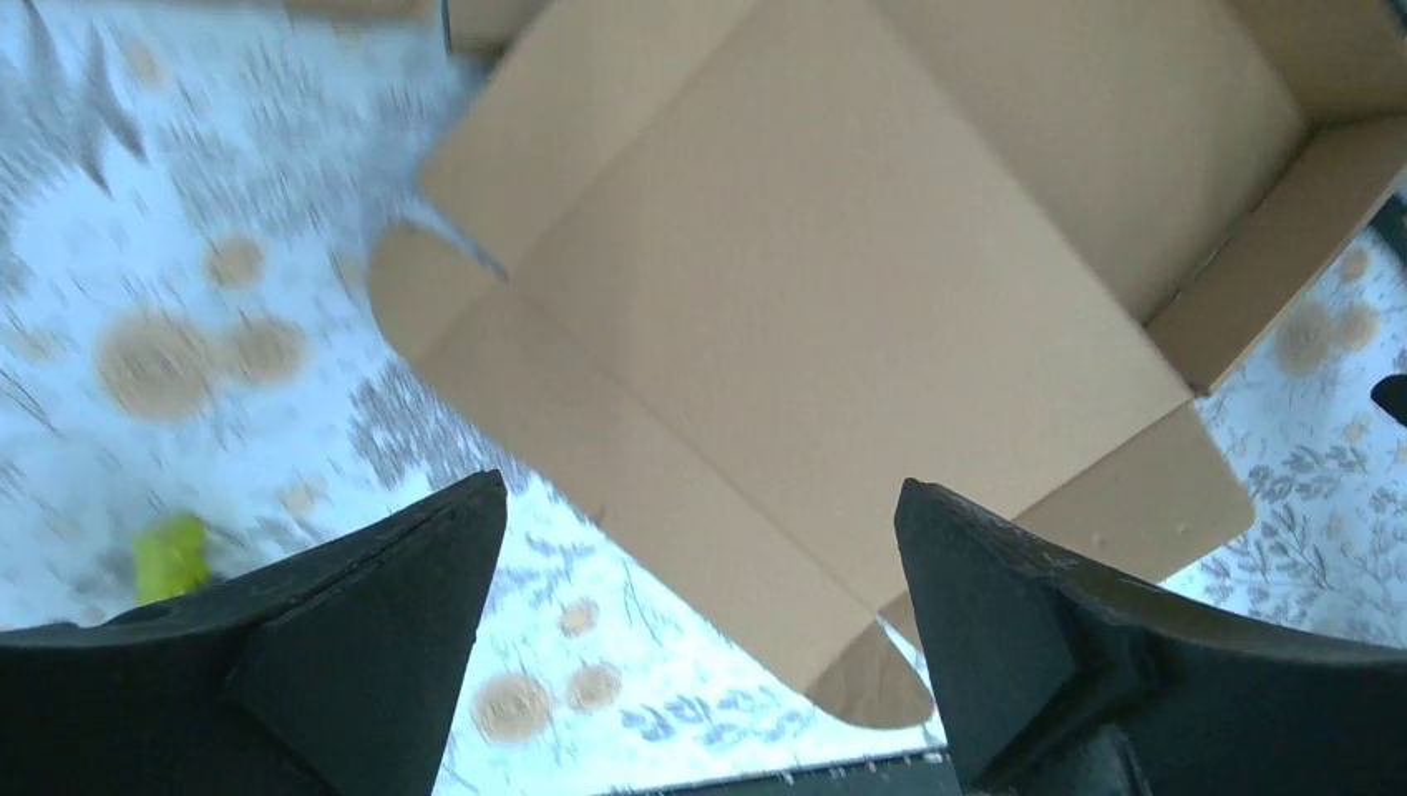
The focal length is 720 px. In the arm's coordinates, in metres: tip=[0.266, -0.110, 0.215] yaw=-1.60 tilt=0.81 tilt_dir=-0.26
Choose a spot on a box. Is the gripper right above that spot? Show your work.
Box: at (842, 216)
Going straight down, the gripper lands at: (606, 410)
Error right in the image ≈ 0.093 m
Error up in the image ≈ 0.085 m
Image right, in the arm's axes = (cos(yaw), sin(yaw)) = (cos(-1.60), sin(-1.60)) = (-0.029, -1.000)
Image up, in the arm's axes = (-sin(yaw), cos(yaw)) = (1.000, -0.029)
Move = error right · image right + error up · image up = 0.093 · (-0.029, -1.000) + 0.085 · (1.000, -0.029) = (0.082, -0.095) m
New position = tip + move = (0.266, -0.110) + (0.082, -0.095) = (0.348, -0.205) m
Distance to move = √(0.082² + (-0.095)²) = 0.125 m
Lined up (within 0.02 m)? 0.125 ≥ 0.02, so no
